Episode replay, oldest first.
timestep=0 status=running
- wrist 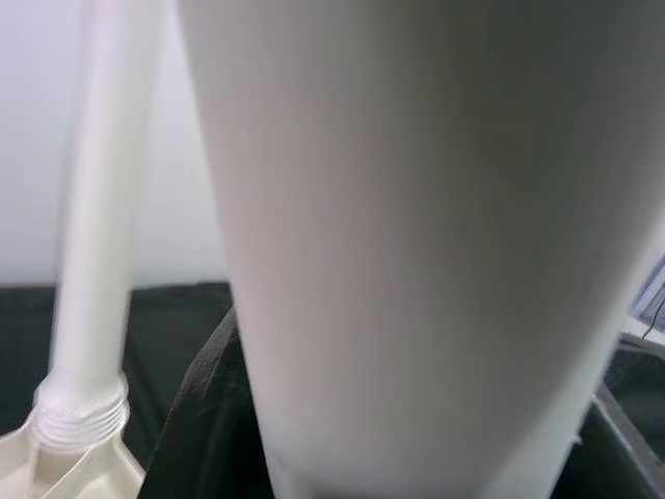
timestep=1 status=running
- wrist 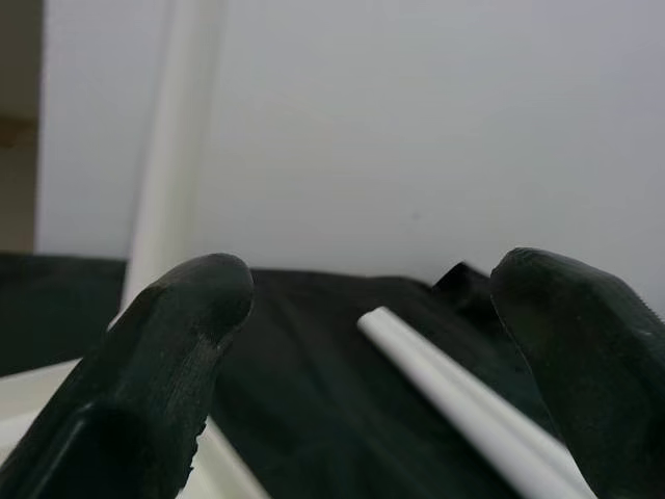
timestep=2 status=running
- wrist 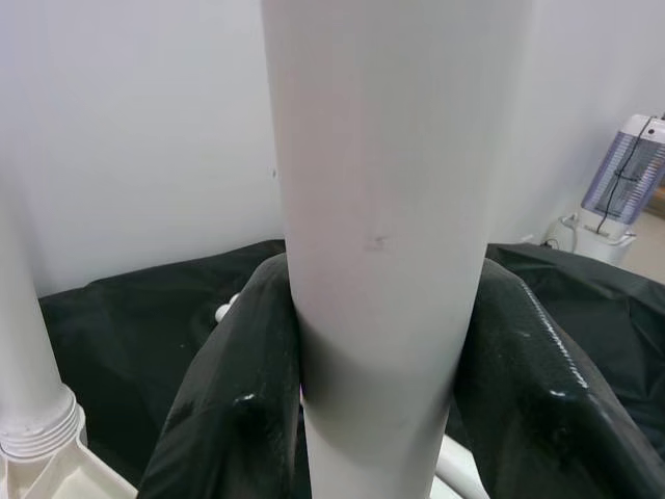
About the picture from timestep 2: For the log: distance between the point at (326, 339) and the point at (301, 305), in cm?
about 0.7 cm

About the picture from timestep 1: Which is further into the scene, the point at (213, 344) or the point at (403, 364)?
the point at (403, 364)

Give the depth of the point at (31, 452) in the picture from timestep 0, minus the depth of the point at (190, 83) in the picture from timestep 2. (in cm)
-17.0 cm

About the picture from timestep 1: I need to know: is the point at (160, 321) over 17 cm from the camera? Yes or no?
no

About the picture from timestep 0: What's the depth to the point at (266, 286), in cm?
about 5.8 cm

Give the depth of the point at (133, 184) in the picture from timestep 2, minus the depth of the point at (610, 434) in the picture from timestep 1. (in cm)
44.1 cm

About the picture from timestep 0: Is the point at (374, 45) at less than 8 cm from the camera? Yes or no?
yes

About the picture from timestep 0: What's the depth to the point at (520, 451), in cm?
about 6.3 cm

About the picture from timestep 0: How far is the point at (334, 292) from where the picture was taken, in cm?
about 5.3 cm

